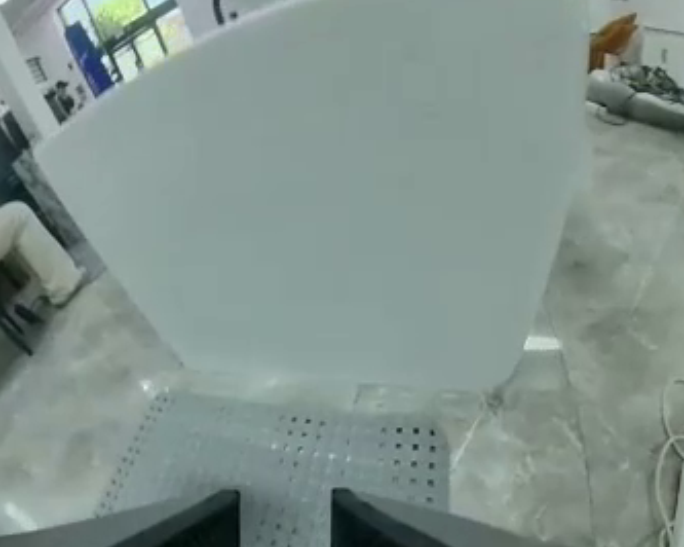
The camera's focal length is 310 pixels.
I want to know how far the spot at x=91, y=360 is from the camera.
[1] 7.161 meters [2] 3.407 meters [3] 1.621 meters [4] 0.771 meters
[4]
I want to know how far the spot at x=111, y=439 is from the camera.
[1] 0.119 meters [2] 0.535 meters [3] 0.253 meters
[2]
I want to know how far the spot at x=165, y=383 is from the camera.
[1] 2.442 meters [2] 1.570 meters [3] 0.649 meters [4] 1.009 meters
[3]
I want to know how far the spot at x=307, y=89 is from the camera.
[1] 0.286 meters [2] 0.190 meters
[1]
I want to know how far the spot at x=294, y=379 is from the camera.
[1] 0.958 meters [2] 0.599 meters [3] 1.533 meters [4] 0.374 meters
[2]
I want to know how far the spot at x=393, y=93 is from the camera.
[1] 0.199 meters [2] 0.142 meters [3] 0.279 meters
[3]
